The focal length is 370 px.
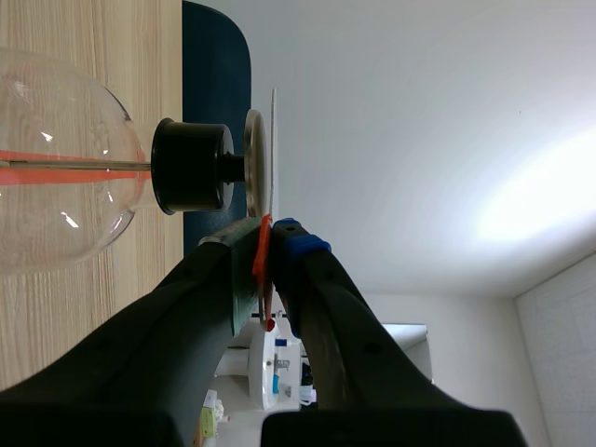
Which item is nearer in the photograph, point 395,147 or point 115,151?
point 115,151

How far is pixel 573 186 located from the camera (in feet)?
4.698

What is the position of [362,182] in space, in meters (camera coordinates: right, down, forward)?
(0.238, -0.154, 1.470)

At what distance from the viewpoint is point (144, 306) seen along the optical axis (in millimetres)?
75

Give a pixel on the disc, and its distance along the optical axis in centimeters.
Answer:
(255, 150), 13.1 centimeters

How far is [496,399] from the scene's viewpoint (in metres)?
2.224

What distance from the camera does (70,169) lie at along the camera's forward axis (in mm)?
128

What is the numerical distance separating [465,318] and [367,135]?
1773 mm

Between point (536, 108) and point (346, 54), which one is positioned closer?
point (346, 54)

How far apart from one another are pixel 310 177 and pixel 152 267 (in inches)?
42.69

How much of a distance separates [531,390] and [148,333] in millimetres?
2808

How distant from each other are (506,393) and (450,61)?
213.2 cm

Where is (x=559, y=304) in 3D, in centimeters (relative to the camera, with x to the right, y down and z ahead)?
(148.3, 48.6, 208.3)

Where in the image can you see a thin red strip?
(263, 264)

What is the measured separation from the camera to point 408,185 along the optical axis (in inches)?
57.91

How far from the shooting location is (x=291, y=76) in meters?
1.067

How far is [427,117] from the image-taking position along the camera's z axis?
117.6 cm

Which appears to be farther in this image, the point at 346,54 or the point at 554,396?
the point at 554,396

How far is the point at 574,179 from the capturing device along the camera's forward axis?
1.393 m
